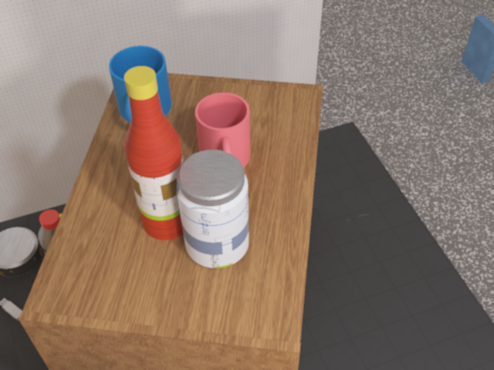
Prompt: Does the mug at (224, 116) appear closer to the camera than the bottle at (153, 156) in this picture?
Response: No

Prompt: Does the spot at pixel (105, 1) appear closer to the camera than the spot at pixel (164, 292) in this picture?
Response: No

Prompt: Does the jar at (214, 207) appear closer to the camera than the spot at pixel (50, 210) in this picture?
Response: Yes

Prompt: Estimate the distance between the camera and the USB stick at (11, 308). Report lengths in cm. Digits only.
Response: 102.5

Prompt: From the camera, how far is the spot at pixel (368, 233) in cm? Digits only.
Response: 112.0

